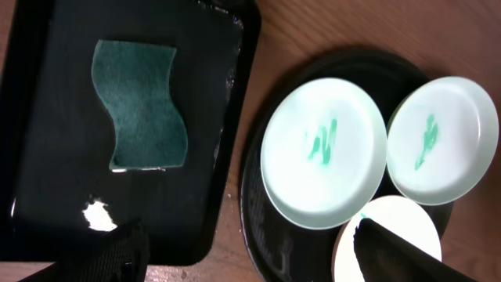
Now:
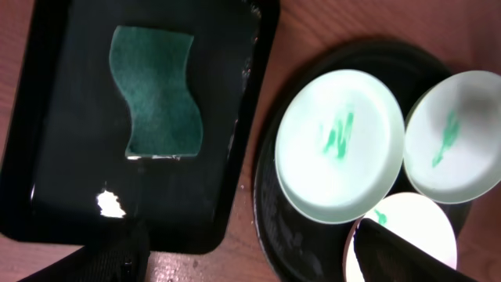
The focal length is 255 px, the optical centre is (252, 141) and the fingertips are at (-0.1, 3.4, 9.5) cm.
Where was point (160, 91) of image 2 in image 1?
[144, 103]
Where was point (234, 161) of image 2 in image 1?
[220, 169]
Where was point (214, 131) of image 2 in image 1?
[199, 140]
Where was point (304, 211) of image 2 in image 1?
[291, 218]
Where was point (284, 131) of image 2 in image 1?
[269, 139]
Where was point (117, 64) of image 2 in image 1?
[100, 78]
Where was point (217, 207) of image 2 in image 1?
[204, 217]
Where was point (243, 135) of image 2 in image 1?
[228, 143]
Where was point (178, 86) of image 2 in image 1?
[161, 98]
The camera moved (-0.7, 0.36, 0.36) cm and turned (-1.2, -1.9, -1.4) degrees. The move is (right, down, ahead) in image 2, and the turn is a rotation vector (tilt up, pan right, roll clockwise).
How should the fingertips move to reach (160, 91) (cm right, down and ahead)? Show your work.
In image 1: (144, 103)
Lens distortion: small
Without the rotation = (144, 103) rotated by (1.2, 1.9, 1.4) degrees = (154, 96)
Disparity in x = 154 - 160 = -6 px, too small to triangulate
Depth by eye ≈ 23.2 cm
Right of the camera = (x - centre x) * depth / focal length = (160 - 252) * 23.2 / 255 = -8.4 cm
Down from the camera = (y - centre y) * depth / focal length = (91 - 141) * 23.2 / 255 = -4.5 cm
From the fingertips = (right, down, depth) - fingertips = (-8.4, -4.5, 23.2) - (-0.1, 3.4, 9.5) = (-8.3, -7.9, 13.7) cm
Would the fingertips close on that exact spot? no
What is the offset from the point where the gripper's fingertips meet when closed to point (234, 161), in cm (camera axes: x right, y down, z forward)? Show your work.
In image 1: (220, 169)
Lens distortion: small
Without the rotation = (220, 169) rotated by (1.2, 1.9, 1.4) degrees = (228, 163)
Disparity in x = 228 - 234 = -6 px, too small to triangulate
Depth by eye ≈ 27.3 cm
Right of the camera = (x - centre x) * depth / focal length = (234 - 252) * 27.3 / 255 = -1.9 cm
Down from the camera = (y - centre y) * depth / focal length = (161 - 141) * 27.3 / 255 = 2.1 cm
From the fingertips = (right, down, depth) - fingertips = (-1.9, 2.1, 27.3) - (-0.1, 3.4, 9.5) = (-1.8, -1.3, 17.8) cm
Would the fingertips close on that exact spot? no
